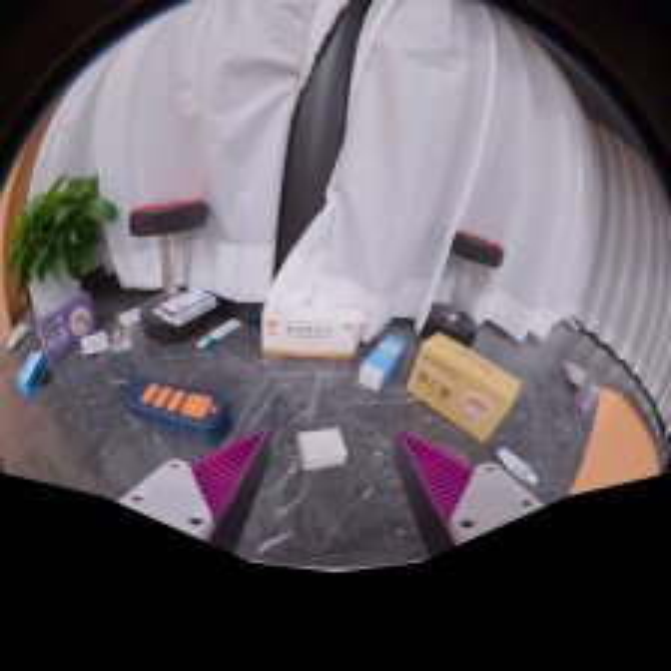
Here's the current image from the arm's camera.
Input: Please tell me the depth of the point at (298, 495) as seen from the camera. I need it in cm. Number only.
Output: 25.6
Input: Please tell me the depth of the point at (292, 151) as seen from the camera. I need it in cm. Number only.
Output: 36.9
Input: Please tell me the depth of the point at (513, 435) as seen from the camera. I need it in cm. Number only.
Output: 35.9
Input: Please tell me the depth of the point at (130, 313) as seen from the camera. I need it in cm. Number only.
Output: 50.5
